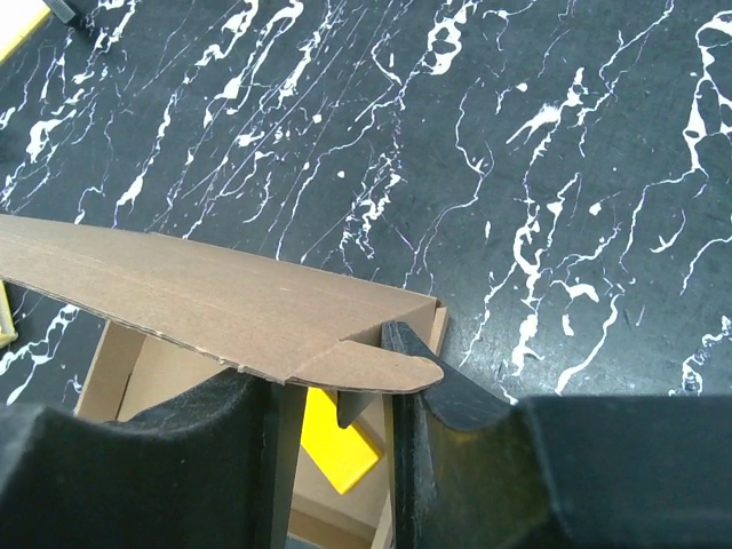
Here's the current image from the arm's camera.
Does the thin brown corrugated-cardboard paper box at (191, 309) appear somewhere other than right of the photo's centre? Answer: yes
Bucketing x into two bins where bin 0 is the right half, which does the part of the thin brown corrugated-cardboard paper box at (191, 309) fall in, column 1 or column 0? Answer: column 1
